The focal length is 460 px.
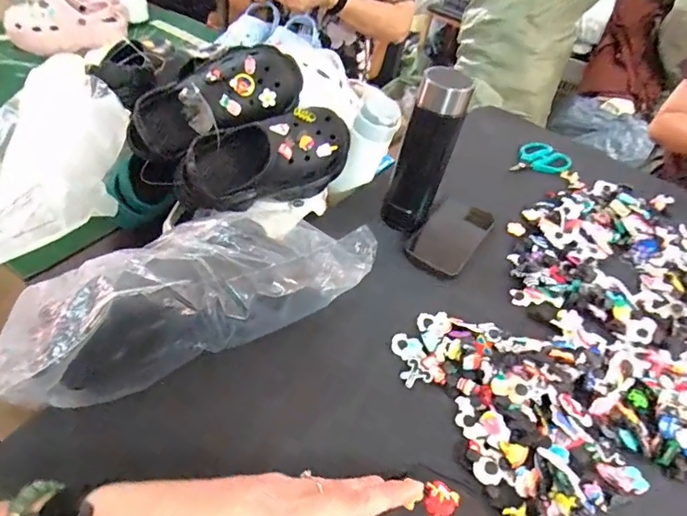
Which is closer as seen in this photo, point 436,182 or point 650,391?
point 650,391

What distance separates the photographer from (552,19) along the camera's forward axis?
2.006 metres

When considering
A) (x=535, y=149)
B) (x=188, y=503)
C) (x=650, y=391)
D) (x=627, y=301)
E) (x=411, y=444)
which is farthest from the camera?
(x=535, y=149)

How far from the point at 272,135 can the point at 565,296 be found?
1.375ft

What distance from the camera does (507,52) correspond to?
6.867 ft

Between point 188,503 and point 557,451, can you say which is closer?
point 188,503

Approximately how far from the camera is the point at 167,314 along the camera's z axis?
0.378m

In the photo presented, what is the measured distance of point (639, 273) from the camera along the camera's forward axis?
0.663 m

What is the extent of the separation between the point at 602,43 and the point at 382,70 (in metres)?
1.241

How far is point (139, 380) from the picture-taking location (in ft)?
1.343

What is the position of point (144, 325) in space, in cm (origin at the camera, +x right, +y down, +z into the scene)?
(-16.6, 5.6, 37.3)

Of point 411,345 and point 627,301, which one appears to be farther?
point 627,301

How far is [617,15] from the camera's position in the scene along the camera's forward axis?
2.137 meters

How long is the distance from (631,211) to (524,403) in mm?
415

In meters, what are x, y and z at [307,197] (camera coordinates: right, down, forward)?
(-0.054, -0.087, 0.669)

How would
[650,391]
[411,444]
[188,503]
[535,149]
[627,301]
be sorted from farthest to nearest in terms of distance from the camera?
[535,149] > [627,301] > [650,391] > [411,444] > [188,503]

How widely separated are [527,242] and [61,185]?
63.3 centimetres

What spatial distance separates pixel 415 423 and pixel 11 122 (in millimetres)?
602

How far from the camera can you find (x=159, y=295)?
0.362 m

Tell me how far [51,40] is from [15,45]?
0.250 ft

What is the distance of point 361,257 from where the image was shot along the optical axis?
0.520m

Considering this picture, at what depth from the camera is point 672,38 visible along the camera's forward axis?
1978 mm

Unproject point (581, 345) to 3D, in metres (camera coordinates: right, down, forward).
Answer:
(0.266, 0.099, 0.546)
